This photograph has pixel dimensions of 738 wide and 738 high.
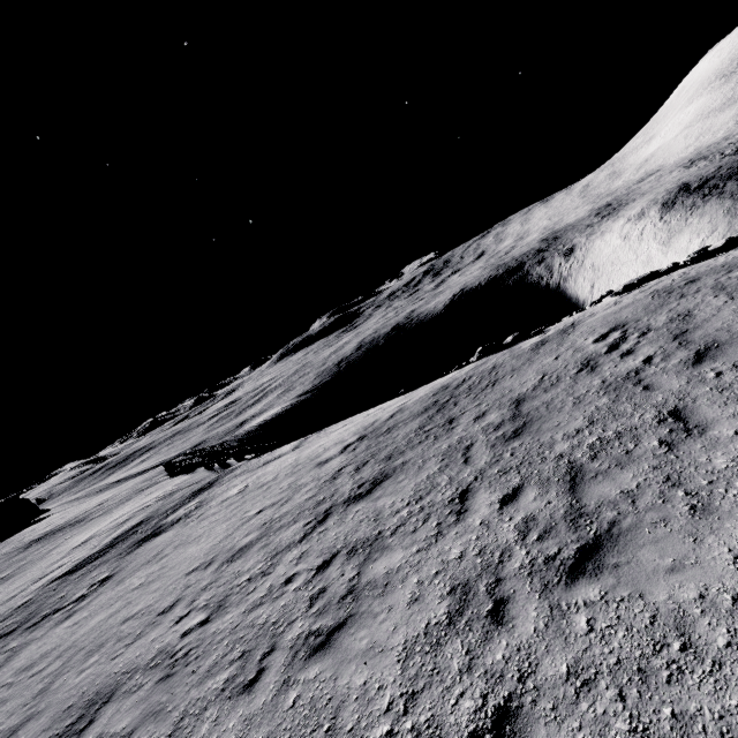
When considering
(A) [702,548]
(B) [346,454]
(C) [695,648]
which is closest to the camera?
(C) [695,648]

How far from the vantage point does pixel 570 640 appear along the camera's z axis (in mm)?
4141

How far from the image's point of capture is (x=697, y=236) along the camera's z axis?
2169 inches

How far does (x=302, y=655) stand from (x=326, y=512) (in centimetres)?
427

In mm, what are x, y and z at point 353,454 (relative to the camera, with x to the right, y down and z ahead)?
(-562, 3103, 13328)

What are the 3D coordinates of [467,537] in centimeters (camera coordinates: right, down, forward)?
(173, 296, 646)

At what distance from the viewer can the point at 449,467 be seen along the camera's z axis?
900cm

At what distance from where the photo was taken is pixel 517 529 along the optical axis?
605cm

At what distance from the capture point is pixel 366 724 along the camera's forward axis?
4.43 metres

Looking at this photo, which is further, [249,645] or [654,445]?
[249,645]

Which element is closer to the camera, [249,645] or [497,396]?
[249,645]

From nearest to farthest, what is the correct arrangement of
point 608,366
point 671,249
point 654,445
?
point 654,445 → point 608,366 → point 671,249

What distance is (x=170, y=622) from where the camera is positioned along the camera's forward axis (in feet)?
29.6

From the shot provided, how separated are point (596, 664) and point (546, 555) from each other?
1.57 meters

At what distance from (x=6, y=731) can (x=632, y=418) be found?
15114 millimetres

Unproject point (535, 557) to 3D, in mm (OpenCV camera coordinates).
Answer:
(2427, 2746, 5375)

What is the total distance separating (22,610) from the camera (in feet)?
54.5

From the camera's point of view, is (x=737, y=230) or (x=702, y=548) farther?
(x=737, y=230)

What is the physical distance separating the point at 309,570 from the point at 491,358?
12.5 meters

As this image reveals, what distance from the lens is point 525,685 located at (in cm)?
396

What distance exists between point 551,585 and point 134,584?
13.8m

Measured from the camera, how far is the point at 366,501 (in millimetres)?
9594

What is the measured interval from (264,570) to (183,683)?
2.54 metres
